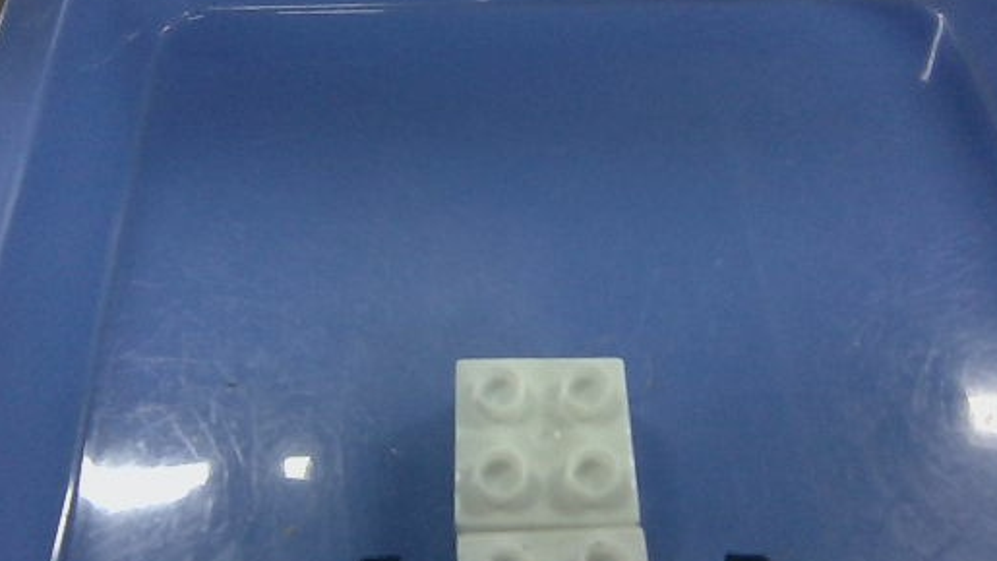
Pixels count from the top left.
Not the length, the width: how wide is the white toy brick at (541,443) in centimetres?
3.2cm.
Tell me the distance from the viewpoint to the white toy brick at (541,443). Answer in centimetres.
16.4cm.
